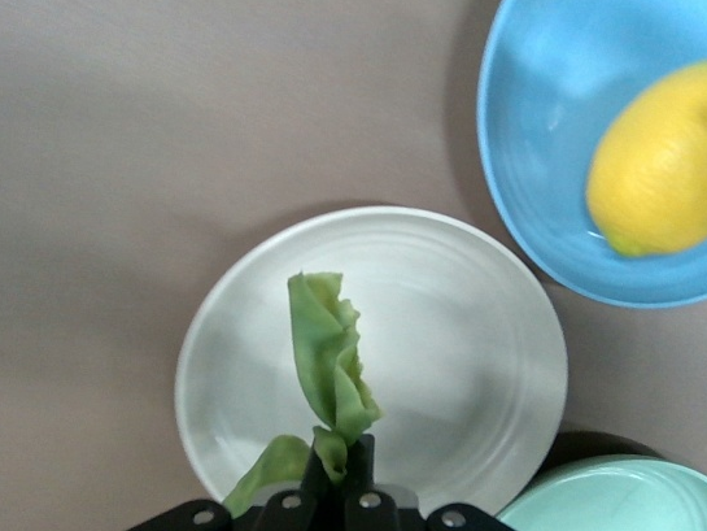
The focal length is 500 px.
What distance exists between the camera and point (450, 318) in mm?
259

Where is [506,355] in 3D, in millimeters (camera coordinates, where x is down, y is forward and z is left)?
(48, 263, -82)

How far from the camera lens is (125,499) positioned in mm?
283

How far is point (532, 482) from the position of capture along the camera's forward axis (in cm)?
27.8

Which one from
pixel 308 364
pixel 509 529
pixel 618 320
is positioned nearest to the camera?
pixel 509 529

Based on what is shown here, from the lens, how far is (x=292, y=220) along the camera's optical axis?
254 millimetres

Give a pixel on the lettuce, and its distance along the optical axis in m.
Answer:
(328, 368), 0.149 m

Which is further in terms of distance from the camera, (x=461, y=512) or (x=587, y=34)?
(x=587, y=34)

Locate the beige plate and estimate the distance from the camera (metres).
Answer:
[475, 348], 0.263 metres

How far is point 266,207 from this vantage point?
0.826 ft

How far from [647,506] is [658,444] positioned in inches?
1.53

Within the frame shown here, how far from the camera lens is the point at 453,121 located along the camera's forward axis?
0.248 metres

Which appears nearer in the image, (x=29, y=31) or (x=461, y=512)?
(x=461, y=512)

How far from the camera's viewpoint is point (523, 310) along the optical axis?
0.252m

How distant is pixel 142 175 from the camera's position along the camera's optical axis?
0.245 m

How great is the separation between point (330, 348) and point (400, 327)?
0.371ft

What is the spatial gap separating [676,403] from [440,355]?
0.516 feet

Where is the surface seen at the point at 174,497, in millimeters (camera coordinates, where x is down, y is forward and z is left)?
(133, 285, 102)

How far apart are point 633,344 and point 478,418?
0.102 meters

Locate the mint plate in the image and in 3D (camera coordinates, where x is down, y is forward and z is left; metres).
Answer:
[644,530], at (0.166, 0.299, -0.183)
